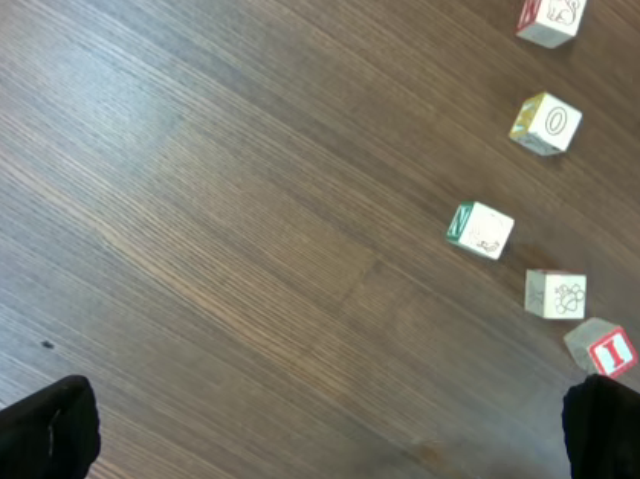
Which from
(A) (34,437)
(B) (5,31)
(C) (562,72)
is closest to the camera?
(A) (34,437)

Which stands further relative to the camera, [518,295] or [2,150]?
[518,295]

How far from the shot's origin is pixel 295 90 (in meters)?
0.340

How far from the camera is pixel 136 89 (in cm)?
33.1

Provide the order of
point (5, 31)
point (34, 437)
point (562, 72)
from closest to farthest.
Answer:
point (34, 437) → point (5, 31) → point (562, 72)

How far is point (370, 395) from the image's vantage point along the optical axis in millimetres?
356

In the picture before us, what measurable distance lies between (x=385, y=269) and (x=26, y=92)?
26.6 cm

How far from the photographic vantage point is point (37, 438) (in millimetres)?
80

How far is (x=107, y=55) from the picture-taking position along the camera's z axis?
32.9cm

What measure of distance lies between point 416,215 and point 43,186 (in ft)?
0.823

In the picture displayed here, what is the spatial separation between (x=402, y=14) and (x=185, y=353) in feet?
0.918

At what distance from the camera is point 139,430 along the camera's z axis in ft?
1.126

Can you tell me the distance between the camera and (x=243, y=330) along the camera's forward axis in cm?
34.6

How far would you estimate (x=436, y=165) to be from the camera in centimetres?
35.1

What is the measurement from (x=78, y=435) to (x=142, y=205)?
261mm

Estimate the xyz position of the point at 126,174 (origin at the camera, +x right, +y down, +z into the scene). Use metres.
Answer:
(-0.128, -0.043, 0.333)

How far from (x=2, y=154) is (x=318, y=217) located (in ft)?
0.687

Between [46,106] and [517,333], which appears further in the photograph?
[517,333]

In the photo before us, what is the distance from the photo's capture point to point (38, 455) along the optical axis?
0.265 feet

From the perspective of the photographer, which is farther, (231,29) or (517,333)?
(517,333)

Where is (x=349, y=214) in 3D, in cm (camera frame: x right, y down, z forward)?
(2.1, -1.8, 34.7)

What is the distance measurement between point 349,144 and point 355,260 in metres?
0.081

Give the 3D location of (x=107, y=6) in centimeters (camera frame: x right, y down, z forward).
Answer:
(-14.0, -15.4, 32.7)
